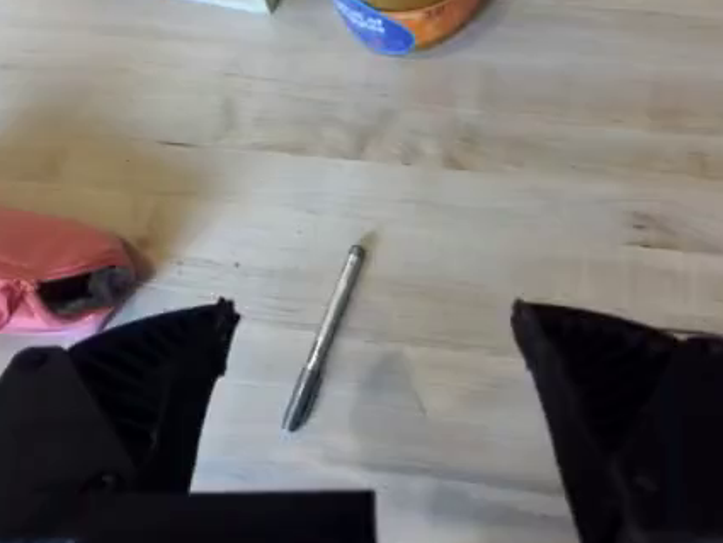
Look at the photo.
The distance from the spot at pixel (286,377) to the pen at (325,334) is 4.3 centimetres.
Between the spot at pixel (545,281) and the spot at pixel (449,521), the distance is 18.0 centimetres.
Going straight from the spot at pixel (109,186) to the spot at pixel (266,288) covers 15.7 centimetres.
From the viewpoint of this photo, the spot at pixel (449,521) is 42.4 centimetres away.
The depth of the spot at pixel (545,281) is 45.0 centimetres.
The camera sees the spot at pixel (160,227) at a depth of 49.1 centimetres.
